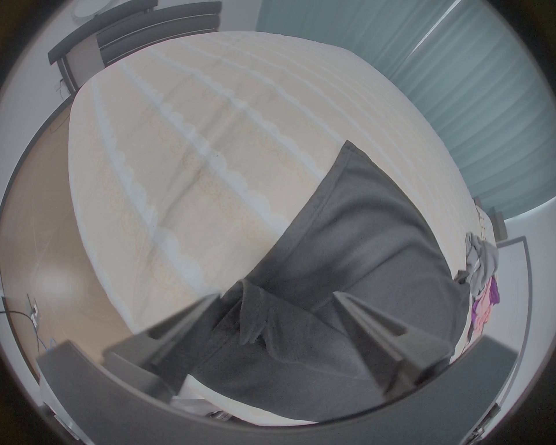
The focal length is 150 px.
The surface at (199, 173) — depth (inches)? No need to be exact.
Looks like 5in.
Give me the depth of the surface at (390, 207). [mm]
That's 170mm.
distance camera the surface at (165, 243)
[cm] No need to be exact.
10cm or so.
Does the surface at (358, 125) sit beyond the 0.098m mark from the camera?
Yes.
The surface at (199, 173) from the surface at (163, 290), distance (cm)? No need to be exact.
I'd say 10cm.
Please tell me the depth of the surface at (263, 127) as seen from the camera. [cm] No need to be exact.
It's about 16cm away.
